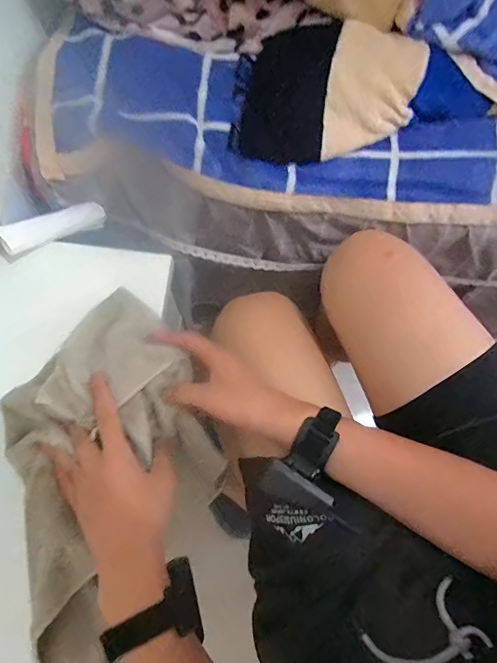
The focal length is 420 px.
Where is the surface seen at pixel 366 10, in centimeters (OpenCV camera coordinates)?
(14.2, -38.7, 50.7)

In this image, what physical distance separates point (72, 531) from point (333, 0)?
0.654 m

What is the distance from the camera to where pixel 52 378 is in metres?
0.422

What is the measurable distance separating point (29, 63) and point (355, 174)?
42.8 cm

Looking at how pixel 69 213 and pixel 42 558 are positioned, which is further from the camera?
pixel 69 213

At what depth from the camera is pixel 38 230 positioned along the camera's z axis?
1.630ft

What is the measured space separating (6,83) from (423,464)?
62.8cm

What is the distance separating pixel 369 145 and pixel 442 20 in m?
0.160

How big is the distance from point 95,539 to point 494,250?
0.604 metres

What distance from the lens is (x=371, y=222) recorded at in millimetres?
555

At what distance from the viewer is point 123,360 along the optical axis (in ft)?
1.403

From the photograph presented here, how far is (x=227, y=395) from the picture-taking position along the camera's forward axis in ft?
1.310

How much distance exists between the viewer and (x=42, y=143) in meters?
0.494

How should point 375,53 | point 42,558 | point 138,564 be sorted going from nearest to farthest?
1. point 138,564
2. point 42,558
3. point 375,53

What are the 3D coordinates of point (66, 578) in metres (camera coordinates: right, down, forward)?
(-0.165, 0.224, 0.377)

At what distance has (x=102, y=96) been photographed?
48.1 centimetres

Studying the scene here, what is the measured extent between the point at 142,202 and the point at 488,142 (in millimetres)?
453

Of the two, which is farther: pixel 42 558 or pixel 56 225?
pixel 56 225

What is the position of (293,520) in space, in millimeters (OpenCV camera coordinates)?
(45, 191, 420)

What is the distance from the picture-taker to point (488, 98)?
0.536 m

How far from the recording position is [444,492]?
362 mm

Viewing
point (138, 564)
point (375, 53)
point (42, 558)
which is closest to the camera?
point (138, 564)

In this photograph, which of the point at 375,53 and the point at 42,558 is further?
the point at 375,53
